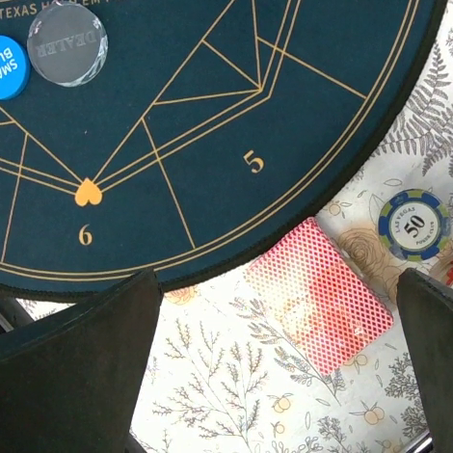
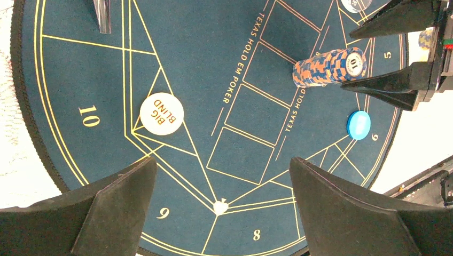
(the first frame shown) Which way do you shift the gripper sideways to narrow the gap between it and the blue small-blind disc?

Left

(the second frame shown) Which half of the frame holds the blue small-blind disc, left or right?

Right

